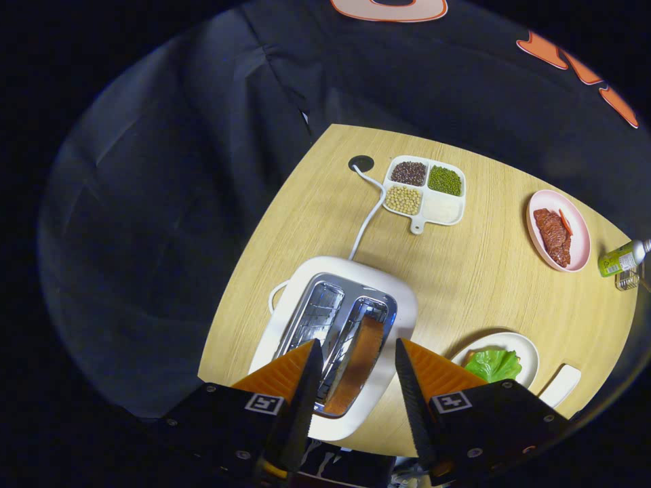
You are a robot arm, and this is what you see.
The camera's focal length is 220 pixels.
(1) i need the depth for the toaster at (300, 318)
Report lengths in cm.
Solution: around 19.4 centimetres
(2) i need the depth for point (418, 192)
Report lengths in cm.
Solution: around 38.6 centimetres
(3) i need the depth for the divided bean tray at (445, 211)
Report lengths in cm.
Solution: around 35.7 centimetres
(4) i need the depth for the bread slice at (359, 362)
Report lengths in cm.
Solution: around 12.9 centimetres
